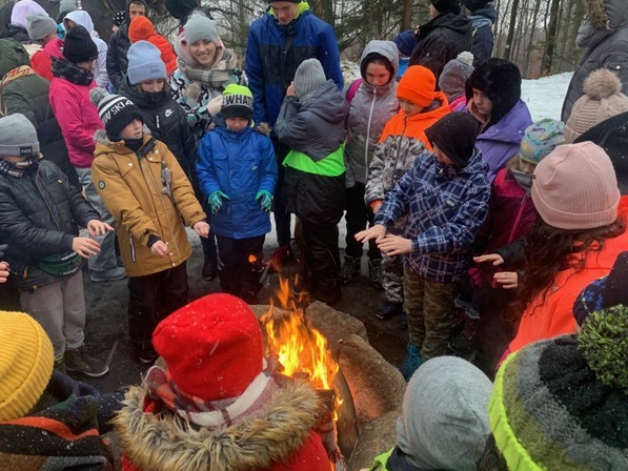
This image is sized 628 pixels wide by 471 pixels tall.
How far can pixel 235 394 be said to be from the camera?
1.61 metres

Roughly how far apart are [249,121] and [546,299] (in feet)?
9.89

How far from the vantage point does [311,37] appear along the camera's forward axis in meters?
4.99

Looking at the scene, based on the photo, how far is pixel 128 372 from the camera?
4.11 m

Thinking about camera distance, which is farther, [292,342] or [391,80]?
[391,80]

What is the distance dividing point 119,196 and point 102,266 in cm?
193

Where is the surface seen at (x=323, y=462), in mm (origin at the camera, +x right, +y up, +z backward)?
(36, -873, -1840)

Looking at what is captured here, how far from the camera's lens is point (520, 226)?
3254mm

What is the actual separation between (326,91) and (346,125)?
0.43m

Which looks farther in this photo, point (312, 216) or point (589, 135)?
point (312, 216)

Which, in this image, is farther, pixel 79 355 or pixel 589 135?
pixel 79 355

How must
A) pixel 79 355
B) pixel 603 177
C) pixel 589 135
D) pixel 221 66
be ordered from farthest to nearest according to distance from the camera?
1. pixel 221 66
2. pixel 79 355
3. pixel 589 135
4. pixel 603 177

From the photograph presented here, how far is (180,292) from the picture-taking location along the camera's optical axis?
14.1 ft

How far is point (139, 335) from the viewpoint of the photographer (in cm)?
417

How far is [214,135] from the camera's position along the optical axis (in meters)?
4.30

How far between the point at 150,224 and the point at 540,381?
130 inches

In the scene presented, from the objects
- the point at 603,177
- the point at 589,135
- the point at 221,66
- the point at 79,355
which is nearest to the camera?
the point at 603,177

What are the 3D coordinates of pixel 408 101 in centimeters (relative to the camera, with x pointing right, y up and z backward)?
(79, 112, -393)

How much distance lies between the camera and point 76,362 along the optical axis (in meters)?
4.02

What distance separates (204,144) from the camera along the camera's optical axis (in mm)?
4324

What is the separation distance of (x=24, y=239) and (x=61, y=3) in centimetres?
766

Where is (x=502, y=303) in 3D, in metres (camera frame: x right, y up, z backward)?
(1.36, -0.49, -3.45)

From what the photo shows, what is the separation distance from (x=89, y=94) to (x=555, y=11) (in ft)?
54.6
